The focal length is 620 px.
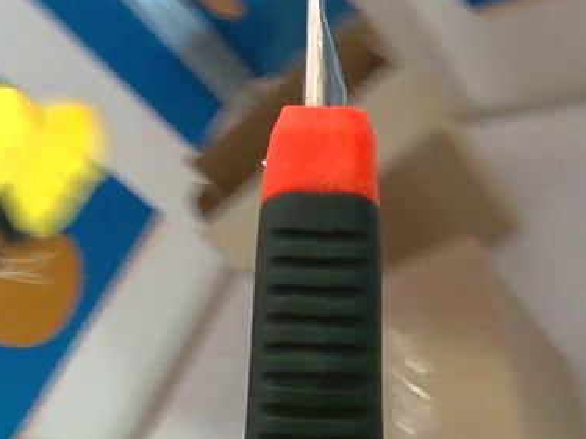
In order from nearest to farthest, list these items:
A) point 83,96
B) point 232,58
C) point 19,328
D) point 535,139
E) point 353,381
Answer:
point 353,381 → point 535,139 → point 19,328 → point 83,96 → point 232,58

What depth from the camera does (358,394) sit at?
0.200 feet

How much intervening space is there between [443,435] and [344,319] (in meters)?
0.294

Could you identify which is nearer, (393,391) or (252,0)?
(393,391)

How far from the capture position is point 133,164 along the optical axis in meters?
0.862

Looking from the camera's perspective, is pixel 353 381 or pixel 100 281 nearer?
pixel 353 381

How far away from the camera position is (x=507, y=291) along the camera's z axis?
40.7 cm

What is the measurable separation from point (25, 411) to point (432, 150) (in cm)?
58.4

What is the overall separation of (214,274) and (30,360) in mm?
299

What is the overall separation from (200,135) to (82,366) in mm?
377

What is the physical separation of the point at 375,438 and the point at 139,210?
836 mm

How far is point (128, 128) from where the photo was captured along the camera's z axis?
85.9 cm

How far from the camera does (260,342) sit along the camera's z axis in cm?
6.4

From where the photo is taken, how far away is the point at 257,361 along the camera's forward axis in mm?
63

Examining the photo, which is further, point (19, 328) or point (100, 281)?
point (100, 281)

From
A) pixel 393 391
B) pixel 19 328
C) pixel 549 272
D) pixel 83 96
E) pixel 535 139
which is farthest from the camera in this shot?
pixel 83 96

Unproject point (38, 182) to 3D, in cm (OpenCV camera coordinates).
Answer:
(-10.9, -1.6, 26.3)

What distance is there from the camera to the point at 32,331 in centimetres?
75.7

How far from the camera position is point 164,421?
794mm

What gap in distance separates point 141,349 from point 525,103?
23.63 inches

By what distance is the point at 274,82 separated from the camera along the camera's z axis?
3.103 ft

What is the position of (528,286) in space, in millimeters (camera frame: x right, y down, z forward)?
(217, 62, 561)

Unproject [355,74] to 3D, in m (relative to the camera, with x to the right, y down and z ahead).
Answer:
(0.062, -0.143, 0.624)
